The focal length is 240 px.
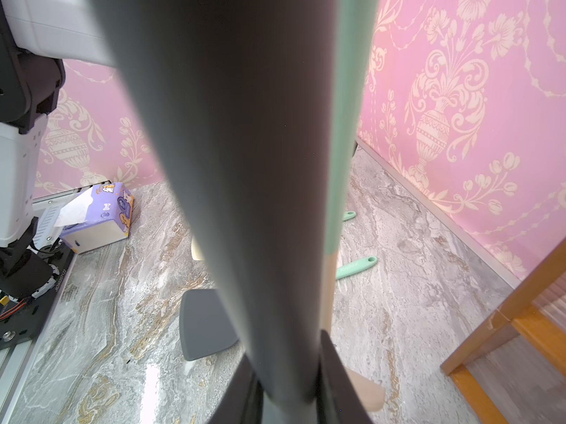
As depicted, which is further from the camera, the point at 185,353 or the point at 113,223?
the point at 113,223

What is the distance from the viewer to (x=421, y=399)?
280 millimetres

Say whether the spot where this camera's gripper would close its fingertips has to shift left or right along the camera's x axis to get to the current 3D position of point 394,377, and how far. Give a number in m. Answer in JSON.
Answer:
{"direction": "right", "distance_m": 0.137}

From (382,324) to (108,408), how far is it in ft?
1.230

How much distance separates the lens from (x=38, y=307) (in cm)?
41.0

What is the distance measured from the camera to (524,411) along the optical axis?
26.1 cm

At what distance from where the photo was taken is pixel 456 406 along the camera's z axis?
27.2 cm

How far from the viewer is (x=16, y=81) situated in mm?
223

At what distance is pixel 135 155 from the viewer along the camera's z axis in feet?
2.172

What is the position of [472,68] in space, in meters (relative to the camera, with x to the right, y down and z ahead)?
(0.295, -0.210, 0.361)

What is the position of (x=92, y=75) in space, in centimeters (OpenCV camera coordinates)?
(-42.0, -28.3, 52.9)

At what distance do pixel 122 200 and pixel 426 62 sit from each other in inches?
26.81

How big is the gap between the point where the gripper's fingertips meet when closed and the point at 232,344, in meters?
0.276

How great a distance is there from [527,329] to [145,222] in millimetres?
616

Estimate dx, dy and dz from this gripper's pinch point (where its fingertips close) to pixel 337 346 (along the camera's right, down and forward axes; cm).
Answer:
(7.3, 12.4, 23.3)

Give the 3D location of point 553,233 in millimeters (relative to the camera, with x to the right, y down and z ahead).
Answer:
(369, 27, 317)

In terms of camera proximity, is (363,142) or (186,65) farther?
(363,142)

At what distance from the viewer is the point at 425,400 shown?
0.279 metres

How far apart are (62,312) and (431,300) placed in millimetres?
597

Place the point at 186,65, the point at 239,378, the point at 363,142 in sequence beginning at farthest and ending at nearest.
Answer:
the point at 363,142 > the point at 239,378 > the point at 186,65

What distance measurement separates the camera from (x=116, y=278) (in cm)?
44.6

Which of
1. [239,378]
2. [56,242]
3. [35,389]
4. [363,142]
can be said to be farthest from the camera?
[363,142]

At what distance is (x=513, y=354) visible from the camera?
0.297m

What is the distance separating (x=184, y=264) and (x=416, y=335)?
39.5 centimetres

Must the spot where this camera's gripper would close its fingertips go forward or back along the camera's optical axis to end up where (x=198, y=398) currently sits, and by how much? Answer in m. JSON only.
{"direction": "forward", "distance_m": 0.211}

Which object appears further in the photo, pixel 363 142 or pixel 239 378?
pixel 363 142

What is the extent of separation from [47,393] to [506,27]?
2.507 ft
